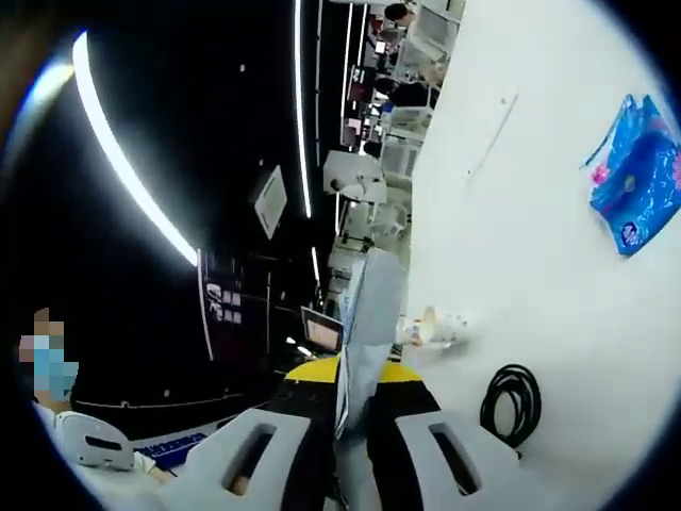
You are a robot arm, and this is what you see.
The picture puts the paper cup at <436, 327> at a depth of 33.7 centimetres.
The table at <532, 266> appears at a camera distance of 22.4 centimetres.
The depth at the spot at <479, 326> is 32.9 centimetres.
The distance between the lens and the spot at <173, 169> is 162.0 centimetres.
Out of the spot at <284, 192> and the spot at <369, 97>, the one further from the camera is the spot at <284, 192>.
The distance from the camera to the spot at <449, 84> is 59.8 centimetres.
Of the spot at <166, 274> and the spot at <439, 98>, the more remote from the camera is the spot at <166, 274>.
